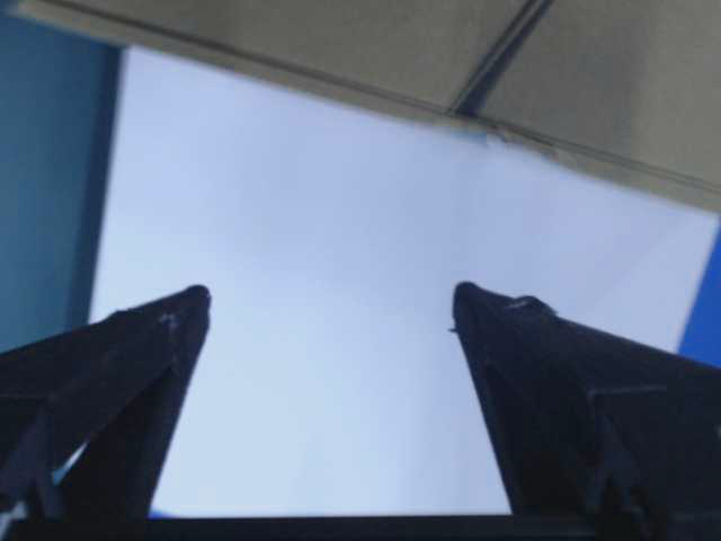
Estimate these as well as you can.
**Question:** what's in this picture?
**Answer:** a blurry close-up of a plain pale surface between two dark gripper fingers, with a brownish strip along the top and some blue at the sides.

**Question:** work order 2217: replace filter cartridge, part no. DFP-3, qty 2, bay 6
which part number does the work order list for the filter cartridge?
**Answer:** the part number listed is DFP-3.

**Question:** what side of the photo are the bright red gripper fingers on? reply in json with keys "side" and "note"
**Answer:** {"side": "both left and right", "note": "the gripper fingers are black, not bright red"}

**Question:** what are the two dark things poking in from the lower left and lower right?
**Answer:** gripper fingers

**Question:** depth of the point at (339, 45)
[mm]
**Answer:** about 239 mm

